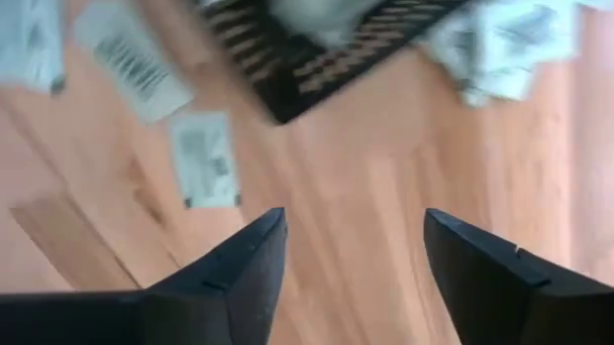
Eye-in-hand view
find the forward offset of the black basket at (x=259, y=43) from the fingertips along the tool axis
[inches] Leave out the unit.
3.1
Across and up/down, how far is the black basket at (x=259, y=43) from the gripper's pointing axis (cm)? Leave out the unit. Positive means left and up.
[+4.5, +5.5]
